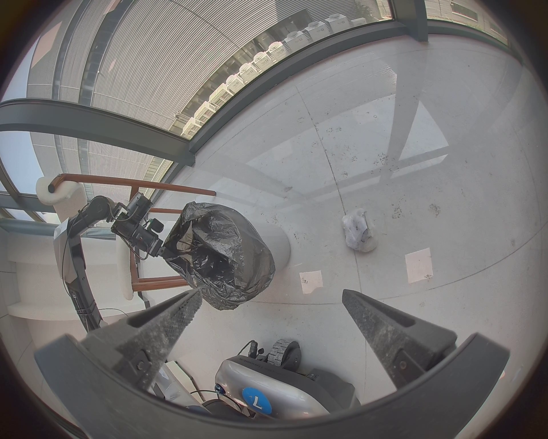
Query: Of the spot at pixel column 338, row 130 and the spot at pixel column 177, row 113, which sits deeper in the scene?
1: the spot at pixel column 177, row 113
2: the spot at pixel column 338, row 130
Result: 1
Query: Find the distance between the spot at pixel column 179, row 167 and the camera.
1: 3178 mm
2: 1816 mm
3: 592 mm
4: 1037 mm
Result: 4
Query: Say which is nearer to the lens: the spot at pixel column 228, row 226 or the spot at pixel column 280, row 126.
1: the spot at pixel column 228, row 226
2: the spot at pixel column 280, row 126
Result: 1
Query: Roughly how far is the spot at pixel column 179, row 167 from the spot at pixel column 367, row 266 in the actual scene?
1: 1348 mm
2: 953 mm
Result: 1
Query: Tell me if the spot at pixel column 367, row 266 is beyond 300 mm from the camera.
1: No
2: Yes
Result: 2
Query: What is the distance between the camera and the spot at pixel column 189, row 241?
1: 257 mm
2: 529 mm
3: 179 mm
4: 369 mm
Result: 4
